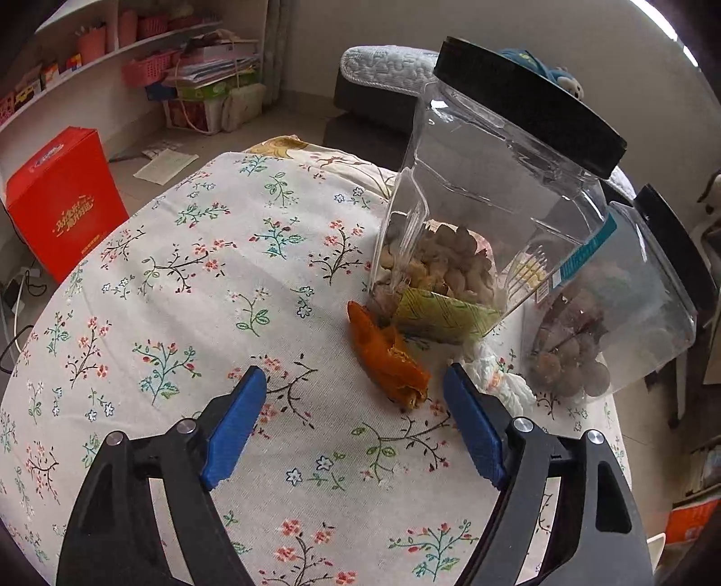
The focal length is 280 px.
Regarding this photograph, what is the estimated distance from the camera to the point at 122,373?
0.131 metres

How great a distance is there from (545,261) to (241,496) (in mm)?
198

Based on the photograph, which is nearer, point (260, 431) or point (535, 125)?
point (535, 125)

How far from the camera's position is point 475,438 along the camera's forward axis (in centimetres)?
7.8

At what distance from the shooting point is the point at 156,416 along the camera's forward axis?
0.124 m

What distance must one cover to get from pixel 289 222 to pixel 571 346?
0.760 ft

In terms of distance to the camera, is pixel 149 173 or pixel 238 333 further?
pixel 149 173

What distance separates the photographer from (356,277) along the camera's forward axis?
0.200 meters

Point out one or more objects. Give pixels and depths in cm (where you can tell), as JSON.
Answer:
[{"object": "crumpled white tissue", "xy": [500, 379], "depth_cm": 13.7}, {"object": "flowered tablecloth", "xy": [180, 271], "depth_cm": 17.9}, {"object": "orange peel", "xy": [388, 361], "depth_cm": 14.9}, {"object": "red box", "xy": [63, 203]}]

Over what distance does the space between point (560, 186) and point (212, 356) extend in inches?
7.67

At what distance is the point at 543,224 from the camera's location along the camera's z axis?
93 millimetres

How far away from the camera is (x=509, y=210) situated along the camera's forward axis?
93 millimetres

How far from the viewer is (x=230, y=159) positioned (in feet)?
0.855

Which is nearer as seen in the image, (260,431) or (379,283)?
(260,431)

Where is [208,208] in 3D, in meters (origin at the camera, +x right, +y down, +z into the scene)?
(-0.132, -0.080, 0.216)

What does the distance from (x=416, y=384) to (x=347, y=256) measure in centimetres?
10.8

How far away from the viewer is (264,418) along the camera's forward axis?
0.138 metres

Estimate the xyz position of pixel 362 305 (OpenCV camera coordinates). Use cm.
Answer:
(0.5, 0.5, 18.9)
